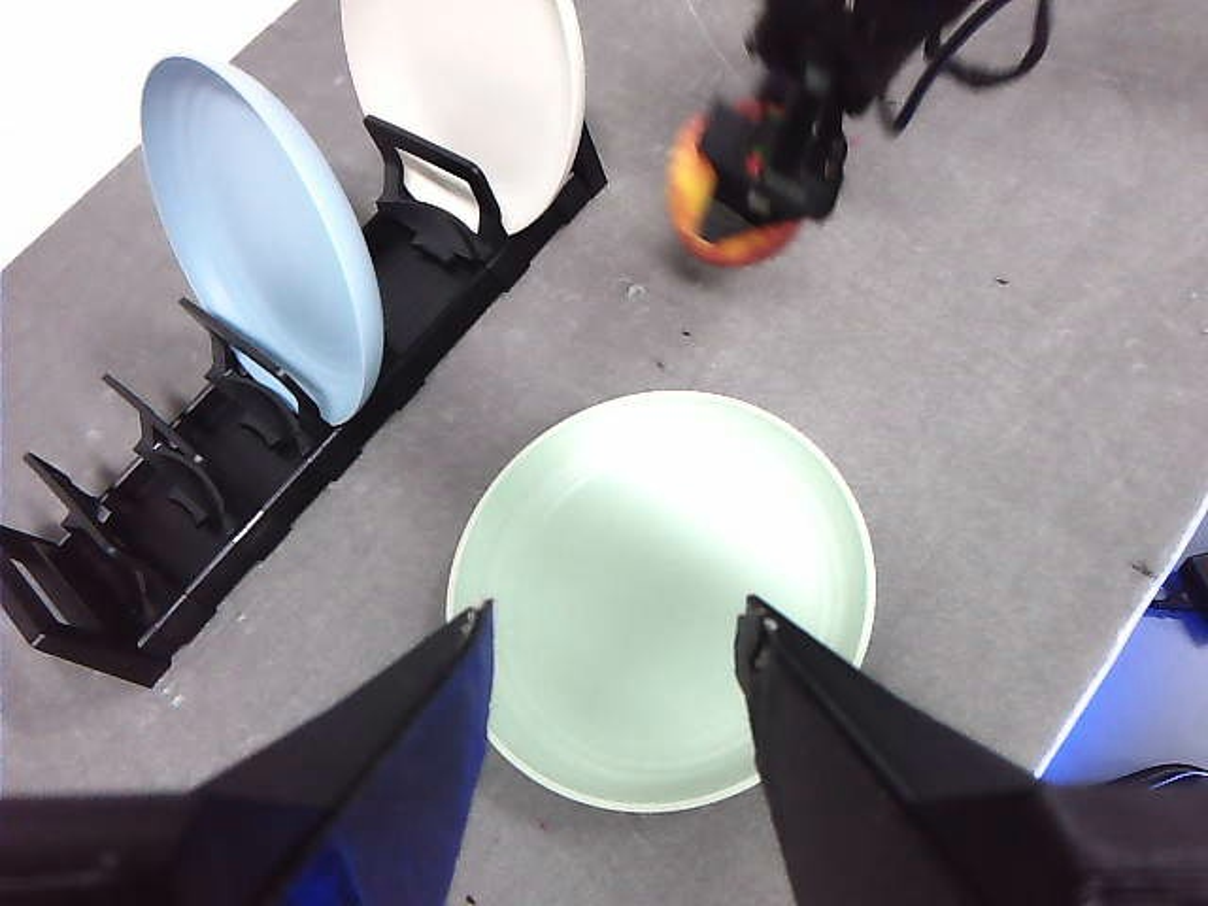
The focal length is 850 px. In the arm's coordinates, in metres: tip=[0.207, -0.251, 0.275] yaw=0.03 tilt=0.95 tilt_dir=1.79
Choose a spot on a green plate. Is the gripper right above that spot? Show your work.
Green plate: at (659, 595)
Going straight down, the gripper lands at: (794, 857)
Error right in the picture ≈ -0.050 m
Error up in the picture ≈ 0.116 m
Picture right, in the arm's axes = (cos(yaw), sin(yaw)) = (cos(0.03), sin(0.03)) = (1.000, 0.030)
Picture up, in the arm's axes = (-sin(yaw), cos(yaw)) = (-0.030, 1.000)
Move = error right · picture right + error up · picture up = -0.050 · (1.000, 0.030) + 0.116 · (-0.030, 1.000) = (-0.053, 0.115) m
New position = tip + move = (0.207, -0.251) + (-0.053, 0.115) = (0.154, -0.136) m
Length of the move = √((-0.053)² + 0.115²) = 0.127 m
Lined up (within 0.02 m)? 0.127 ≥ 0.02, so no
